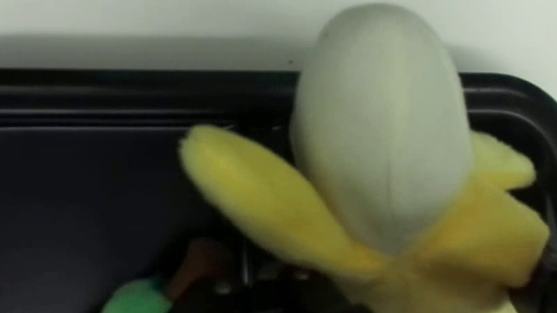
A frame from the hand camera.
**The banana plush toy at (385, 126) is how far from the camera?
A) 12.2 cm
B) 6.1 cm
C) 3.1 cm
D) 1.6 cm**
A

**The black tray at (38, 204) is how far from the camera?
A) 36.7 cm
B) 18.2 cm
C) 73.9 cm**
B

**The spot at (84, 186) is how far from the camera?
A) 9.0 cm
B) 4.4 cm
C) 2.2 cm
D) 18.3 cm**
D

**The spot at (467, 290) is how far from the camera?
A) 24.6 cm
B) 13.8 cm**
B

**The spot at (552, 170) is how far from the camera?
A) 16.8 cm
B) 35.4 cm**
A

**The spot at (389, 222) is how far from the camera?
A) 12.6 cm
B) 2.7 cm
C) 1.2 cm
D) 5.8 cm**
A

